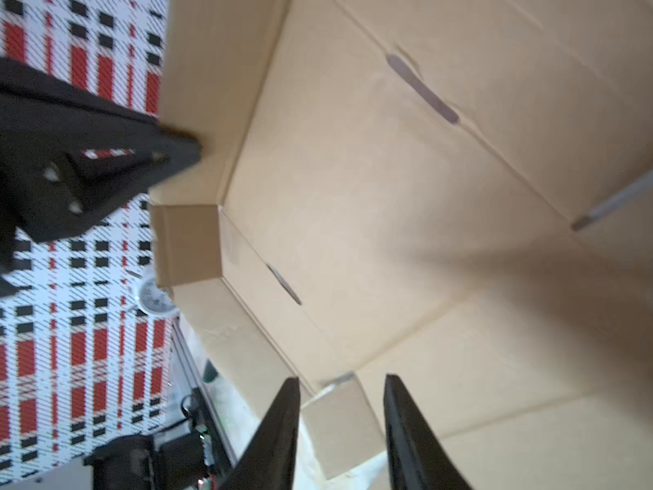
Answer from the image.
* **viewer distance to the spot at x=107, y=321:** 590 mm
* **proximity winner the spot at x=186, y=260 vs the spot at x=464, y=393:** The spot at x=464, y=393
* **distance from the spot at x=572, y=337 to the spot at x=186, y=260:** 245 mm
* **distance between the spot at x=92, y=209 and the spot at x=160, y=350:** 641 mm
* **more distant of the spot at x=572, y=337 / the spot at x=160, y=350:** The spot at x=160, y=350
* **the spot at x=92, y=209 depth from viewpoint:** 147 mm
